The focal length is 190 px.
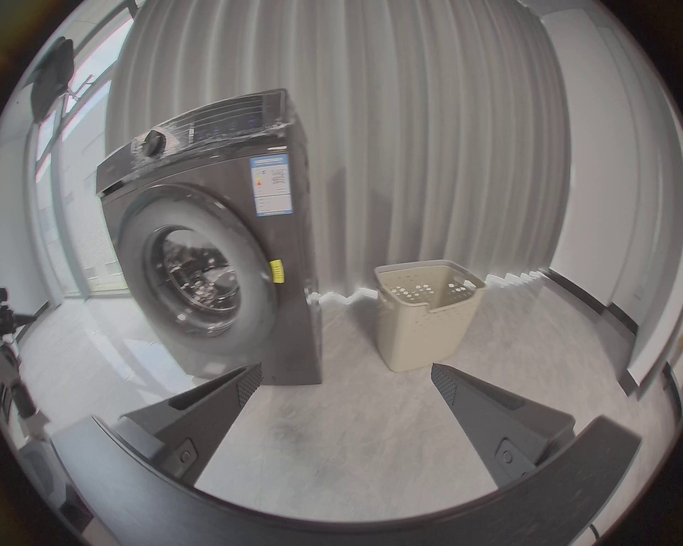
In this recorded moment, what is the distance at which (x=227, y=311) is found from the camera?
49.0 centimetres

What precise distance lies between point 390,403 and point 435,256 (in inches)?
32.50

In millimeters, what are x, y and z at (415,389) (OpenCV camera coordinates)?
(262, 421, 567)

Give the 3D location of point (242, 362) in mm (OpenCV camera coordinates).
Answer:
(-320, 288, 511)

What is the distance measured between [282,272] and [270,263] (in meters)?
0.03

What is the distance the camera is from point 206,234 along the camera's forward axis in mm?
329

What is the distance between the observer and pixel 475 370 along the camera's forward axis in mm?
593

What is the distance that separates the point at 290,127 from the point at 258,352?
559 millimetres

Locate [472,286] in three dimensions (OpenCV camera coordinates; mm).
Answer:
(491, 54, 607)

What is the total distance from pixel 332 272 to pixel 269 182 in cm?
75.8

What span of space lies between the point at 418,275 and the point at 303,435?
715mm

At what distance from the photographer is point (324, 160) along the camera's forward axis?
0.77 m

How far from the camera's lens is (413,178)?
0.82 meters

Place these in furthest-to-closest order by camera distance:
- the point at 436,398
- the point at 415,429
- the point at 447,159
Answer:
the point at 447,159 → the point at 436,398 → the point at 415,429

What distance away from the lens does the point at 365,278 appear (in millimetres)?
1099

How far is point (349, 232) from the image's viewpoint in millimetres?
902

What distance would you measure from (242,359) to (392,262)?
83.4cm

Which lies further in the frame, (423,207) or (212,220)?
(423,207)

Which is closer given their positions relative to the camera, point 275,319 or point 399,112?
point 275,319

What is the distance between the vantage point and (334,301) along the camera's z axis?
1075 mm

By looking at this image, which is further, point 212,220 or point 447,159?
point 447,159

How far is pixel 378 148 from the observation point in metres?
0.76

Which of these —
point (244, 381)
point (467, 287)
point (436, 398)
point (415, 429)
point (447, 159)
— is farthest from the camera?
point (447, 159)
